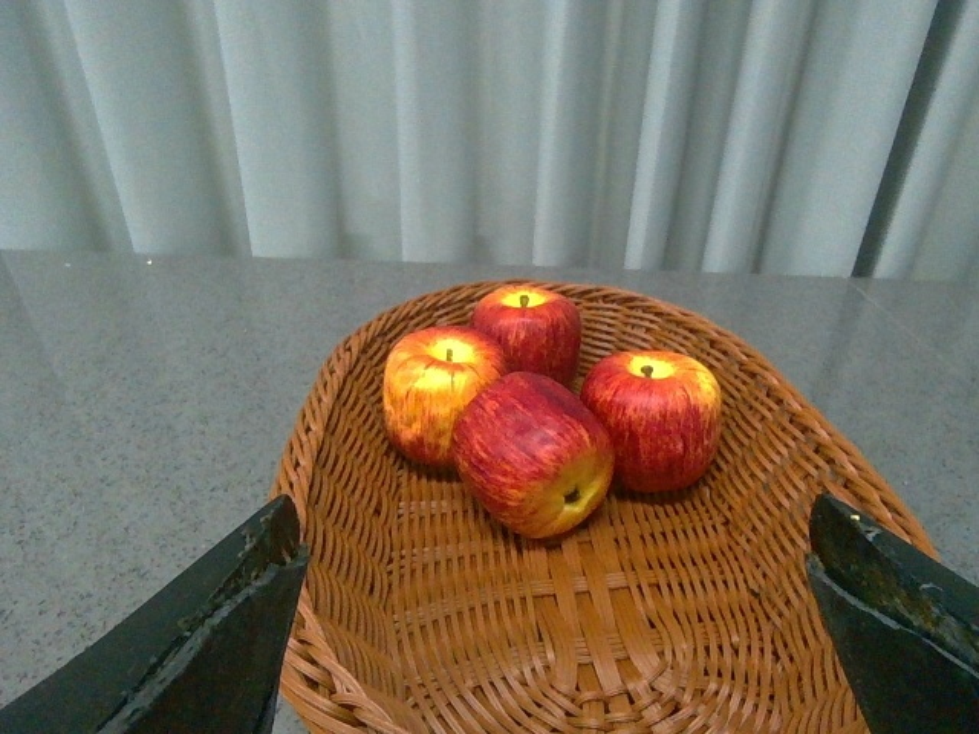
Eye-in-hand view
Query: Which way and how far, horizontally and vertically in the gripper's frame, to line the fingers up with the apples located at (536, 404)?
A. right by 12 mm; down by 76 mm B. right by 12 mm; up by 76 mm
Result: A.
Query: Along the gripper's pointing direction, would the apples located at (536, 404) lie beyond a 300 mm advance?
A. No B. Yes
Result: A.
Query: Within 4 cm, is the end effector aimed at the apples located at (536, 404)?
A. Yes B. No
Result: B.
